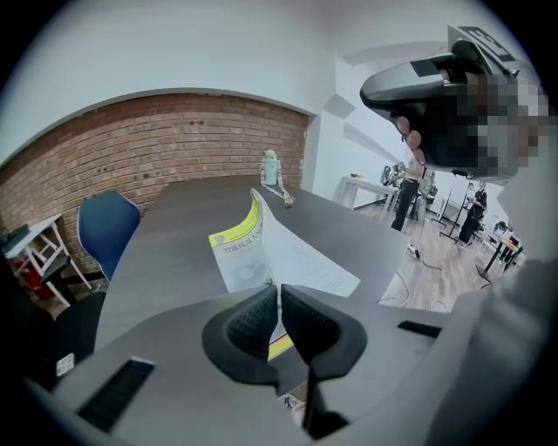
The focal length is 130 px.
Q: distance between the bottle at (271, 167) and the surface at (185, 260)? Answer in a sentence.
The 3D distance between the bottle at (271, 167) and the surface at (185, 260) comes to 30.0 inches.
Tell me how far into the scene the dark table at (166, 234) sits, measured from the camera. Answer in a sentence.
The dark table at (166, 234) appears at a camera distance of 12.5 inches.
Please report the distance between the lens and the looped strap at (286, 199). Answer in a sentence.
The distance between the lens and the looped strap at (286, 199) is 21.4 inches.
